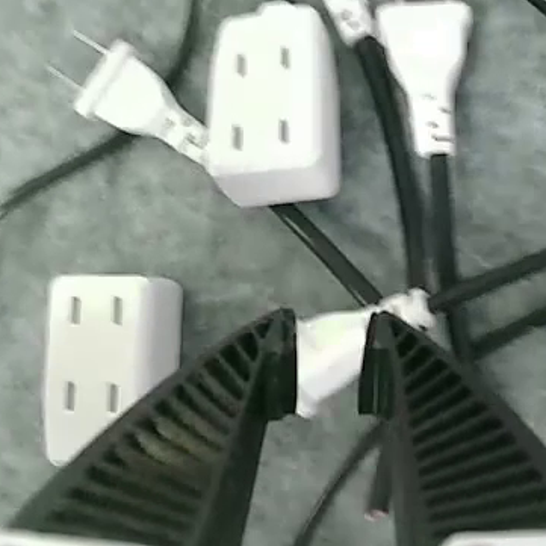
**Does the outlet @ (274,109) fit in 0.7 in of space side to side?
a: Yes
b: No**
b

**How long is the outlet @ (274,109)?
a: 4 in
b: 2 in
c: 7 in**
b

